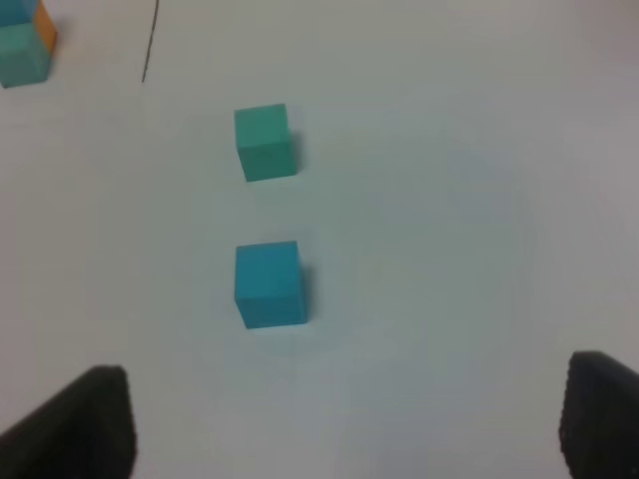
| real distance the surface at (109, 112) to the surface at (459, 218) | 327 millimetres |
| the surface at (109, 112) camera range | 549 millimetres |
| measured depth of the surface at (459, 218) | 447 millimetres |
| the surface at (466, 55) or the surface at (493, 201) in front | The surface at (493, 201) |
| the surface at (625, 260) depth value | 413 millimetres |
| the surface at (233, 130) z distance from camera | 526 millimetres |
